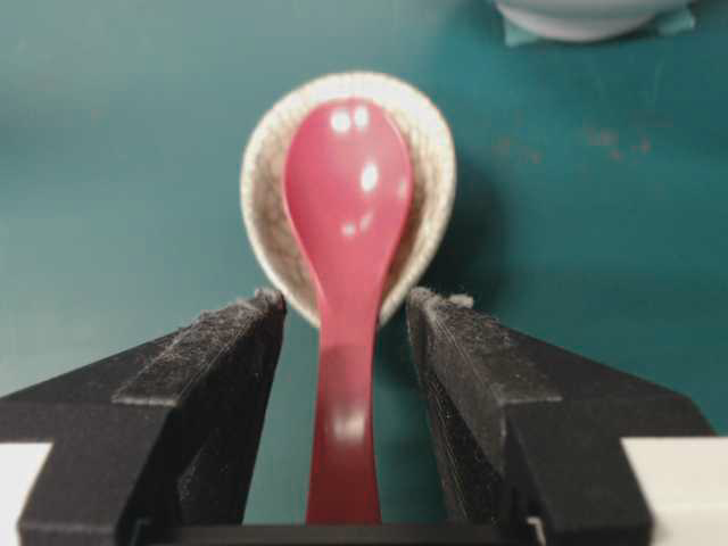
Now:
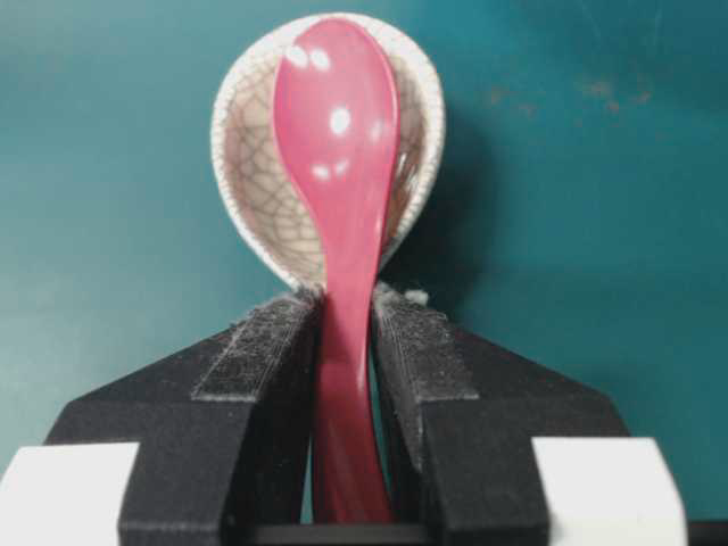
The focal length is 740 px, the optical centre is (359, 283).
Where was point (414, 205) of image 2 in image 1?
[427, 250]
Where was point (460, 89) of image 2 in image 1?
[470, 140]
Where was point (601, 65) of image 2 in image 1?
[602, 117]
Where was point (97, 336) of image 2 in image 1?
hidden
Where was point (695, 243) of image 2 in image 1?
[691, 284]
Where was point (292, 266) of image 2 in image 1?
[314, 308]
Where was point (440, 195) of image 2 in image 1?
[452, 239]
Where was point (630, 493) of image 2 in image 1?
on the gripper
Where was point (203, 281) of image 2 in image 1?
hidden
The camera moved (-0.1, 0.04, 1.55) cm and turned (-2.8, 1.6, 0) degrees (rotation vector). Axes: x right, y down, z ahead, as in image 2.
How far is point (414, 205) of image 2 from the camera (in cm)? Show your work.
In image 1: (427, 250)
Lens distortion: small
Without the rotation = (427, 250) rotated by (2.8, -1.6, 0) degrees = (406, 214)
Parallax in y = 214 - 205 = 9 px, too small to triangulate
Depth by eye ≈ 18.2 cm
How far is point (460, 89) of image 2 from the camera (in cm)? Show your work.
In image 1: (470, 140)
Lens distortion: small
Without the rotation = (470, 140) rotated by (2.8, -1.6, 0) degrees = (450, 103)
Parallax in y = 103 - 89 = 14 px
Pixels from centre = 103 - 283 = -180 px
Depth = (focal length · move down - pixels from centre · move ahead) / parallax = (740 · 0.04 - (-180) · 1.55) / 14 = (29.6 - (-279)) / 14 = 308.6 / 14 = 22.0 cm
